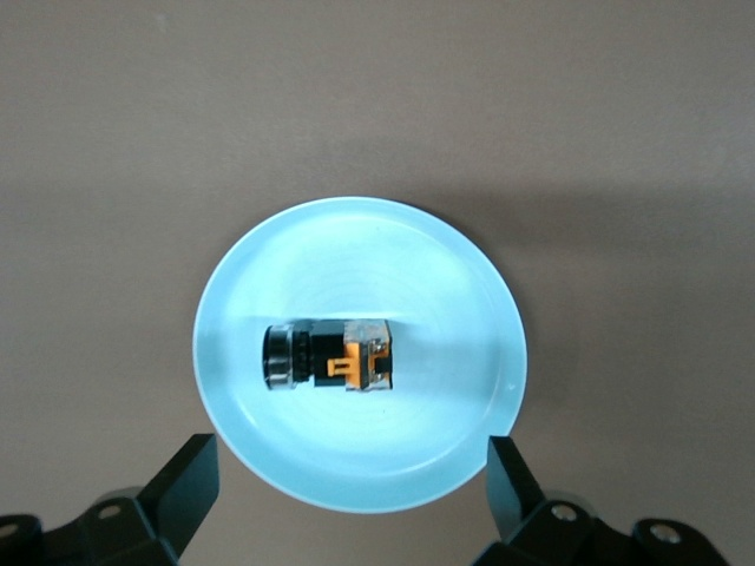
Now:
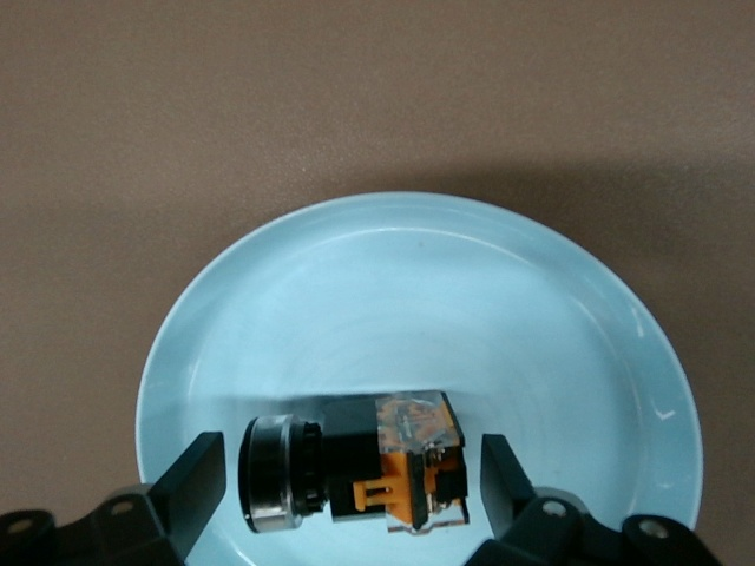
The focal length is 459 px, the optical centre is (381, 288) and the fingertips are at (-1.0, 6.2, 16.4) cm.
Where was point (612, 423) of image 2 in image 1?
[485, 347]
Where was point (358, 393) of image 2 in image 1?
[334, 318]
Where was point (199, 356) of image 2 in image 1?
[234, 290]
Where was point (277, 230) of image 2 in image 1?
[292, 214]
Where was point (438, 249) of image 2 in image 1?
[389, 232]
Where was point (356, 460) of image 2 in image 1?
[330, 347]
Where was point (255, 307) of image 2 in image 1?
[272, 260]
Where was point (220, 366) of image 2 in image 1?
[247, 296]
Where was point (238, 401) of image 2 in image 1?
[257, 318]
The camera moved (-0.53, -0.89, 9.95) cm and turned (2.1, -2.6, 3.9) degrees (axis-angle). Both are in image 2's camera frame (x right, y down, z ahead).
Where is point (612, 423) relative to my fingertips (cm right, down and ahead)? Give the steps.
Same point in image 1: (485, 347)
Lens distortion: small
Without the rotation = (485, 347) rotated by (-2.1, 2.6, -3.9) degrees = (512, 357)
Parallax in x = 512 − 612 = -100 px
Pixels from centre = 512 − 381 = 131 px
Depth = (focal length × move right − pixels from centre × move ahead) / parallax = (459 × (-0.53) − 131 × 9.95) / (-100) = (-243.27 − 1303.45) / (-100) = -1546.72 / (-100) = 15.5 cm
Right of the camera ≈ 8.0 cm
Down from the camera ≈ 4.6 cm
From the fingertips = (right, down, depth) − fingertips = (8.0, 4.6, 15.5) − (-1.0, 6.2, 16.4) = (9.0, -1.6, -0.9) cm
Would closing now pinch that exact spot? no
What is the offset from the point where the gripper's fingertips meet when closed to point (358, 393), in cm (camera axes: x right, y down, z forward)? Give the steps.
Same point in image 1: (334, 318)
Lens distortion: small
Without the rotation = (334, 318) rotated by (-2.1, 2.6, -3.9) degrees = (358, 337)
Parallax in y = 337 − 393 = -56 px
Pixels from centre = 337 − 288 = 49 px
Depth = (focal length × move down − pixels from centre × move ahead) / parallax = (459 × (-0.89) − 49 × 9.95) / (-56) = (-408.51 − 487.55) / (-56) = -896.06 / (-56) = 16.0 cm
Right of the camera = (x − centre x) × depth / focal length = (358 − 381) × 16.0 / 459 = -0.8 cm
Down from the camera = (y − centre y) × depth / focal length = (393 − 288) × 16.0 / 459 = 3.7 cm
From the fingertips = (right, down, depth) − fingertips = (-0.8, 3.7, 16.0) − (-1.0, 6.2, 16.4) = (0.2, -2.5, -0.4) cm
Would closing now pinch that exact spot? no
